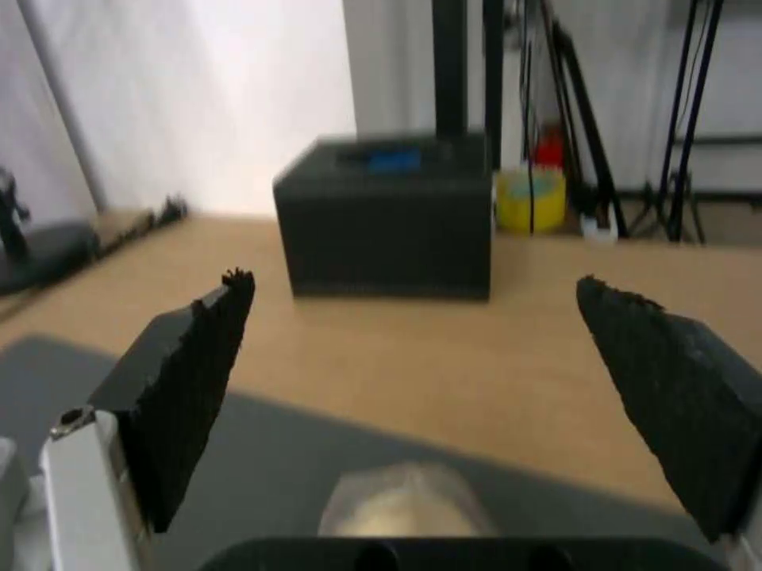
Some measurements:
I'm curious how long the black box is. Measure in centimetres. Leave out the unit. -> 19.5
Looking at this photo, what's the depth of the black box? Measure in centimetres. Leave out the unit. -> 34.2
